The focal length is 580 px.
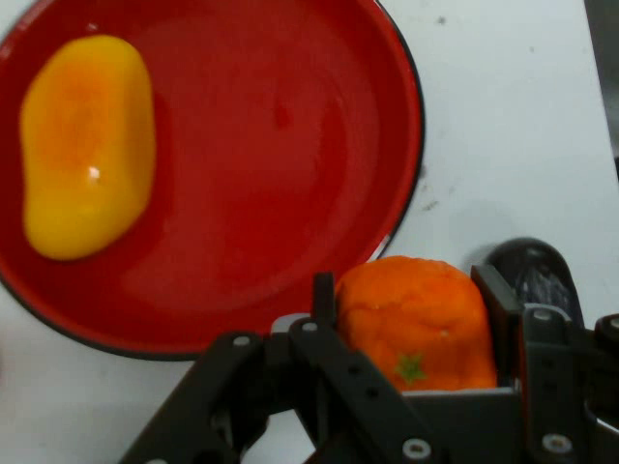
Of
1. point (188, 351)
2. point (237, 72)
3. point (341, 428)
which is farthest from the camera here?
point (237, 72)

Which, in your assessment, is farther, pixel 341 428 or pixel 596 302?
pixel 596 302

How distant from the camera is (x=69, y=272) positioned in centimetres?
30.8

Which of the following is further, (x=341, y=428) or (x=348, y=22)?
(x=348, y=22)

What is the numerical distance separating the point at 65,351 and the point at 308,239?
14.0 centimetres

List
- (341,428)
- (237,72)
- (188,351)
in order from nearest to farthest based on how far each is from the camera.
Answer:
(341,428) → (188,351) → (237,72)

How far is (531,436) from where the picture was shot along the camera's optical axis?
9.4cm

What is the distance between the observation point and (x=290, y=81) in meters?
0.335

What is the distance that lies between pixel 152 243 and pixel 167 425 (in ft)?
0.718

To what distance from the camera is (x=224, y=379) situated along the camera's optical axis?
0.123 meters

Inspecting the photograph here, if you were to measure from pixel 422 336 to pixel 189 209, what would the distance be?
19.4cm

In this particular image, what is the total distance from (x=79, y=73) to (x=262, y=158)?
4.00 inches

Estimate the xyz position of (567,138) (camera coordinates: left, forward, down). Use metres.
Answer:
(-0.139, 0.319, -0.050)

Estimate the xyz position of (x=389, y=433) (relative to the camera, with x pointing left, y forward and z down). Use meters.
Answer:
(-0.013, 0.095, 0.033)

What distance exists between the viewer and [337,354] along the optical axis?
0.404 ft

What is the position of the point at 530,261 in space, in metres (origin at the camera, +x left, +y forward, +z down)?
(-0.098, 0.263, 0.014)

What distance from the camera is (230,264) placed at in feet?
1.017

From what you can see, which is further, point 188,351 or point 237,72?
point 237,72

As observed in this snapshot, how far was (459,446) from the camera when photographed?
0.101m

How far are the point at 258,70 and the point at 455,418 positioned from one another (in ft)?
0.884

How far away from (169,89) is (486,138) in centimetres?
18.3

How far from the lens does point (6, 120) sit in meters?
0.315

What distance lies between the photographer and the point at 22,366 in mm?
309
